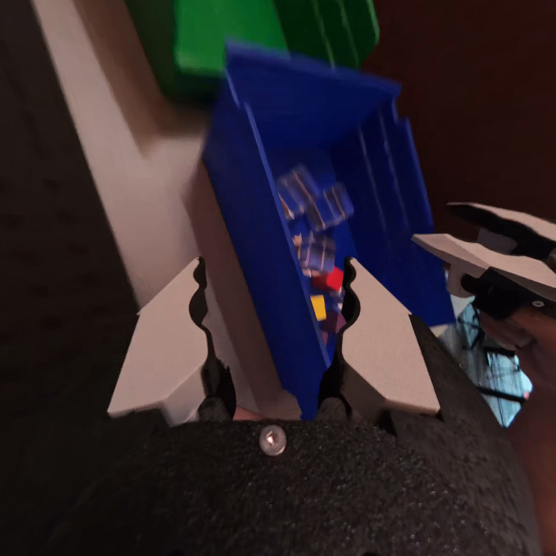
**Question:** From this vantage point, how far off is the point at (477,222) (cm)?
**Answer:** 23.6 cm

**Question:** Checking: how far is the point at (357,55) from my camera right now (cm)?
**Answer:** 25.1 cm

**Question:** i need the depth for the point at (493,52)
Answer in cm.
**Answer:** 22.0 cm

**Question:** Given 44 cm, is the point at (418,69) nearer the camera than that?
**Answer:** yes

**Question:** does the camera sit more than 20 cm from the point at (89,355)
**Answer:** no

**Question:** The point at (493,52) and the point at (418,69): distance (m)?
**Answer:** 0.072 m

